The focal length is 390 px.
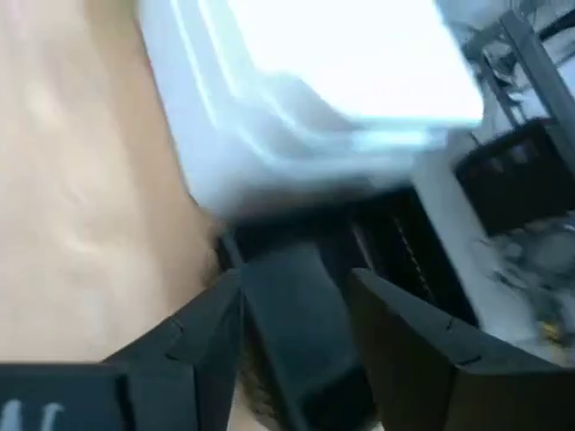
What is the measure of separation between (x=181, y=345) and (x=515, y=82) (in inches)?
102.26

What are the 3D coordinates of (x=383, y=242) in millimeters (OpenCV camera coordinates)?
(67, 19, 277)

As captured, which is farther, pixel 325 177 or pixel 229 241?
pixel 325 177

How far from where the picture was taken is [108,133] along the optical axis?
0.22 m

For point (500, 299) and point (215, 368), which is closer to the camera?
point (215, 368)

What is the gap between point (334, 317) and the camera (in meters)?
0.25

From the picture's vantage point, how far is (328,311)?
246mm

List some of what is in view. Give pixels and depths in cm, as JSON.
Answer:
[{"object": "black basket", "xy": [291, 293], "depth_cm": 23.3}]

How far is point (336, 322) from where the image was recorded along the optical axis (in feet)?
0.80

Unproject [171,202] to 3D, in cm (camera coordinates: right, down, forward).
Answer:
(-6.9, -0.7, 22.7)

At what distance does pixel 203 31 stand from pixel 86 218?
11.2 centimetres

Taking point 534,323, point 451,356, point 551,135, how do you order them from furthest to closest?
point 534,323 > point 551,135 > point 451,356

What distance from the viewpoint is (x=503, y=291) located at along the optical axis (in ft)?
6.27

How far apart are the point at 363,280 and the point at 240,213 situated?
147mm

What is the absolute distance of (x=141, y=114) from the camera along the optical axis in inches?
9.32

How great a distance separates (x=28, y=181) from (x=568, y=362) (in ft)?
8.04

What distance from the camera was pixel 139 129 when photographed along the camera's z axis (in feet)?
0.76

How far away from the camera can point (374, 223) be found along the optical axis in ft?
0.91
